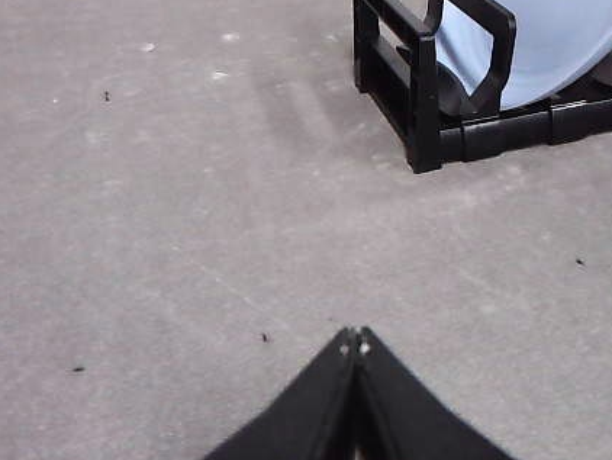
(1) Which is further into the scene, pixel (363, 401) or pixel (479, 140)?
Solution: Pixel (479, 140), by depth.
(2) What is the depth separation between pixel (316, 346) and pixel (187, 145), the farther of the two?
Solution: It's 13.3 cm farther away.
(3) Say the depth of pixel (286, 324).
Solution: I'd say 27.9 cm.
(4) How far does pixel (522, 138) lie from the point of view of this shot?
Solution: Pixel (522, 138) sits about 36.9 cm away.
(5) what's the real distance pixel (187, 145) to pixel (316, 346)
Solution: 18.1 cm
